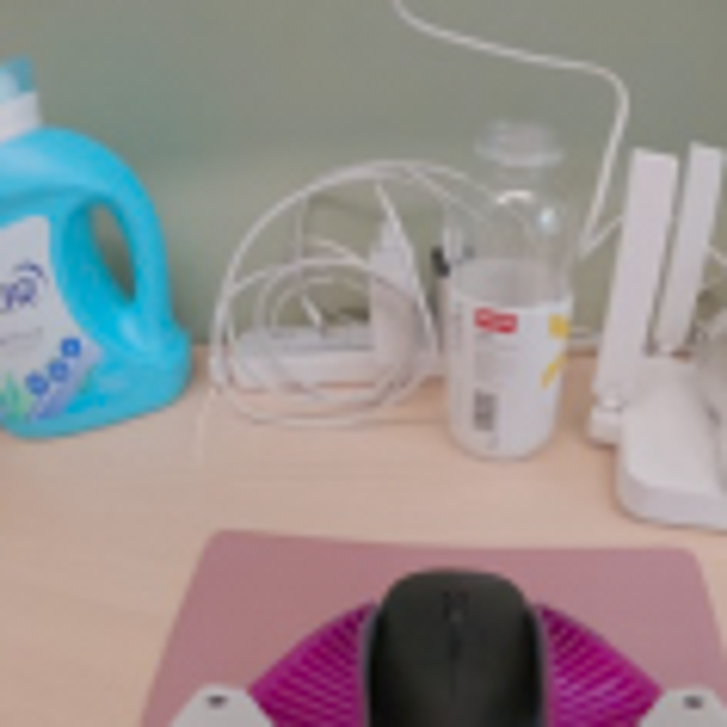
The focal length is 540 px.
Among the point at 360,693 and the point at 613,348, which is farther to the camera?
the point at 613,348

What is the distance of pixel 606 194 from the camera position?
34.0 centimetres

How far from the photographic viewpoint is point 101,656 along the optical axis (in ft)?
0.70

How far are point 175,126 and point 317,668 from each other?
15.02 inches

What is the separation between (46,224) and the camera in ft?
0.96

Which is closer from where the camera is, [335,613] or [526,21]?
[335,613]

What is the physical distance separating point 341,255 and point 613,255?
0.675 ft

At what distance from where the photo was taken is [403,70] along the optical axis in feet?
1.07

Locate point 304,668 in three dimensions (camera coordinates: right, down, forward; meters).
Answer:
(-0.015, 0.067, 0.107)

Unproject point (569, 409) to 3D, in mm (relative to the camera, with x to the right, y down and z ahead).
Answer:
(138, 30, 343)

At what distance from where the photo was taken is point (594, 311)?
1.303 feet

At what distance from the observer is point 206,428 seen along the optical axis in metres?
0.36

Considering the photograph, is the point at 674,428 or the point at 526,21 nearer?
the point at 674,428

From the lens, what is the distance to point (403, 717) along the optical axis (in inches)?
4.03

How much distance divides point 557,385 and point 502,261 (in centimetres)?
7.8

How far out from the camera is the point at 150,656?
8.47 inches

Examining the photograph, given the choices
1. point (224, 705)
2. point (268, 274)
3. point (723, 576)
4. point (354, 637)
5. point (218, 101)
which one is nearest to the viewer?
point (224, 705)

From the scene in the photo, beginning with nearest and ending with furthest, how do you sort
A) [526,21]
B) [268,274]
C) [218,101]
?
[526,21] < [218,101] < [268,274]

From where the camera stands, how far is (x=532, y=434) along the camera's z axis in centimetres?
29.2

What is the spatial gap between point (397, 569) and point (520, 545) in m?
0.06

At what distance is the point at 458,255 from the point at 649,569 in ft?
0.73

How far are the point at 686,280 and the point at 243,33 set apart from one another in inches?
13.70

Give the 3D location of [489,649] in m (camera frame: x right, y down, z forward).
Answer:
(0.029, 0.069, 0.115)
